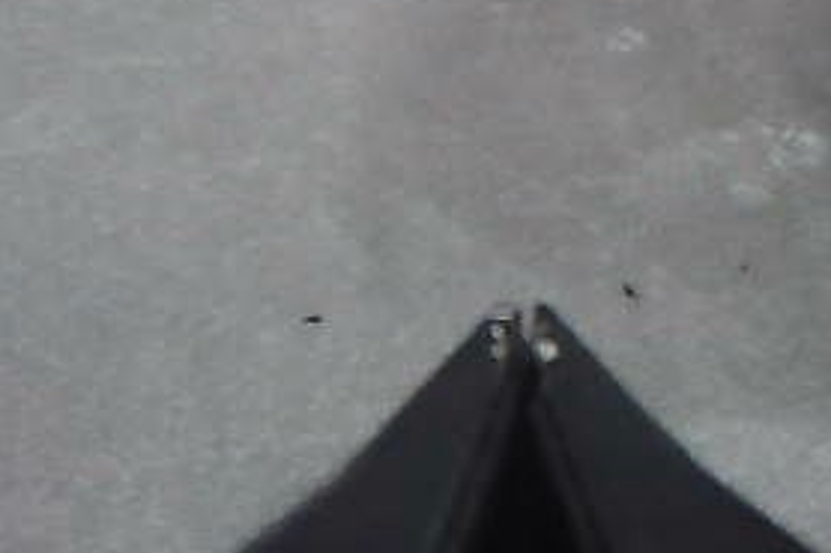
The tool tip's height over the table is 11.7 centimetres.
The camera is 21.2 centimetres above the table.
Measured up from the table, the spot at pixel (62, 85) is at 0.0 centimetres.
